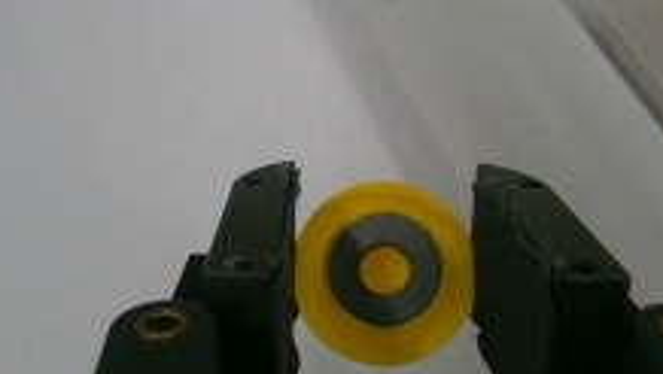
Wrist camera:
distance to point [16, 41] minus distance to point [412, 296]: 10.6 centimeters.
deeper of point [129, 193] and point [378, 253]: Point [129, 193].
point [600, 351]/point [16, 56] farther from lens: Point [16, 56].
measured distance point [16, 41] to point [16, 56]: 0.6 centimeters.
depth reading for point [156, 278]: 15.9 centimeters.
